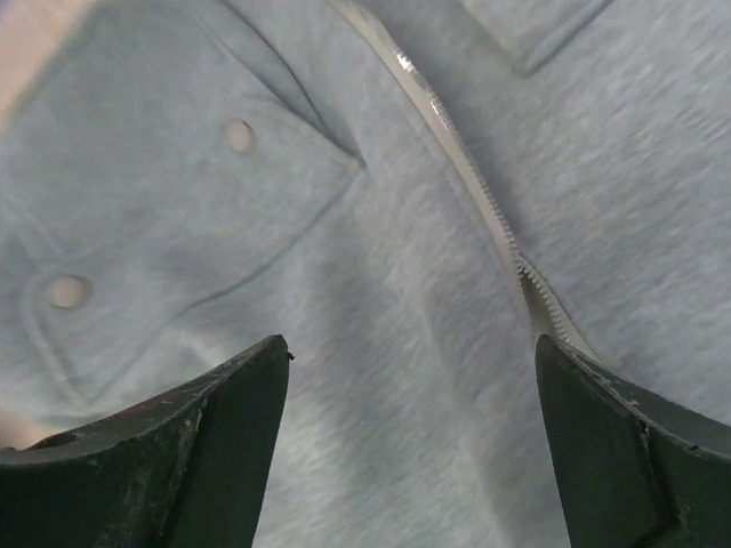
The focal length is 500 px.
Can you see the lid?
No.
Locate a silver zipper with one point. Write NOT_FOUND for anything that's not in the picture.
478,193
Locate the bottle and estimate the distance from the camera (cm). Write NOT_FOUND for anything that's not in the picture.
NOT_FOUND
